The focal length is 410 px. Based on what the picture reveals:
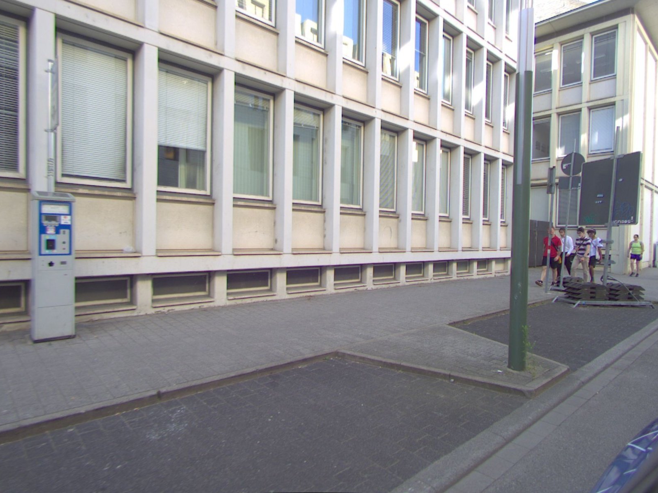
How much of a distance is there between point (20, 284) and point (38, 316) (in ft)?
3.23

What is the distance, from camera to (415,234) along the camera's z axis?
11036 millimetres

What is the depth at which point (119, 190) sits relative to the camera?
5.90m

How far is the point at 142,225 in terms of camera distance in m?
5.87

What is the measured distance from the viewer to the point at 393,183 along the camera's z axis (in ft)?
34.3

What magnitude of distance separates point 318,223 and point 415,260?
3680mm

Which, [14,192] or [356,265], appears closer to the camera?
[14,192]

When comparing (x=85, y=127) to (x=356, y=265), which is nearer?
(x=85, y=127)

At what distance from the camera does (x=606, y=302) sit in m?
9.69

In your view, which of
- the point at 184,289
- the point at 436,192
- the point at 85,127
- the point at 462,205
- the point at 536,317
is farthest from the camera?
the point at 462,205

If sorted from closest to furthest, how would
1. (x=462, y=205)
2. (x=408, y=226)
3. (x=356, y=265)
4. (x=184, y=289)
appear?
(x=184, y=289), (x=356, y=265), (x=408, y=226), (x=462, y=205)

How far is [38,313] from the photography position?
14.7ft

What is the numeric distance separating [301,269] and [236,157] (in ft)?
8.28

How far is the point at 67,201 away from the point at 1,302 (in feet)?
5.22

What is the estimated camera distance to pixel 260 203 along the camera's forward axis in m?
7.52

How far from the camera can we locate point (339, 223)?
9.02 meters

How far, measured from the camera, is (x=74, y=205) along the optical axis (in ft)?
15.4

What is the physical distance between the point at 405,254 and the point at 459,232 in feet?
9.12

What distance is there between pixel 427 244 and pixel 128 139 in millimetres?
8032

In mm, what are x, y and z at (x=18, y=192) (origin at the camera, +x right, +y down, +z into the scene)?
(-3938, -659, 5021)

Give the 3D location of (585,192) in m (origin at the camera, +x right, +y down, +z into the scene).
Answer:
(6.63, -1.36, 10.82)

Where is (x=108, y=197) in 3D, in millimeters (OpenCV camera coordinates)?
(-3158, -677, 5720)
